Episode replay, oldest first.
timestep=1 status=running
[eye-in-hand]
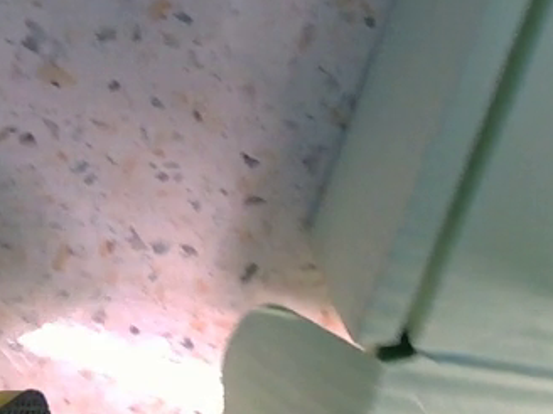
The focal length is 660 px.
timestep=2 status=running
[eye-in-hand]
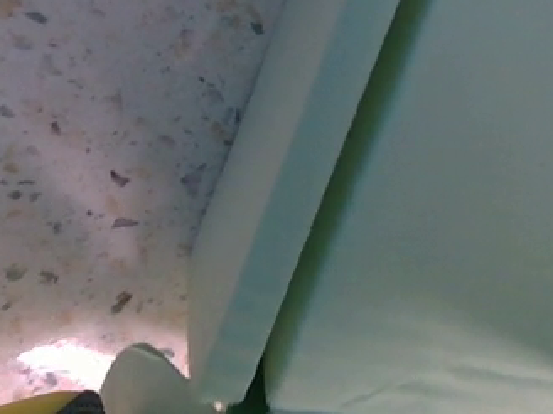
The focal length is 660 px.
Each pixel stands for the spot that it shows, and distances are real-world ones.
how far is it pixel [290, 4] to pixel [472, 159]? 3.8 cm.
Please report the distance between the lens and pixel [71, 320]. 11.4 cm.
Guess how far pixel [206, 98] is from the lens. 10.7 cm.
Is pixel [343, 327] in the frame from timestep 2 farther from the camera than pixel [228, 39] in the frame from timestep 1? No.
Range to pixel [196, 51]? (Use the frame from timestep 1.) 11.1 cm.
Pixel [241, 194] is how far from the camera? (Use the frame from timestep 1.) 12.0 cm.
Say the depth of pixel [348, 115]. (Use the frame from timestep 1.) 11.9 cm.
